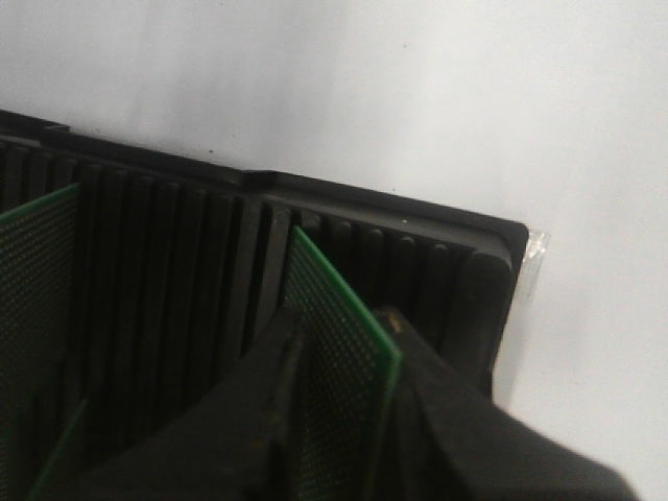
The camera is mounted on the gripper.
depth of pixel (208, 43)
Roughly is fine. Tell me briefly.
Pixel (208, 43) appears at a camera distance of 0.19 metres.
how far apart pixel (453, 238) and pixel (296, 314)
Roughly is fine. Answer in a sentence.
Pixel (296, 314) lies at a distance from pixel (453, 238) of about 0.06 metres.
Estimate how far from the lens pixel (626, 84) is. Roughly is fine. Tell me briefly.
Pixel (626, 84) lies at roughly 0.16 metres from the camera.
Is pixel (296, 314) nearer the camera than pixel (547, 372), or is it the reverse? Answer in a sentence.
Of pixel (296, 314) and pixel (547, 372), the camera is closer to pixel (296, 314).
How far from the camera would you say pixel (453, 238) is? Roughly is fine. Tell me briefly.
Pixel (453, 238) has a depth from the camera of 0.15 metres.
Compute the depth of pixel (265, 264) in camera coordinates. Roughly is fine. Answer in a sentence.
The distance between the camera and pixel (265, 264) comes out to 0.16 metres.
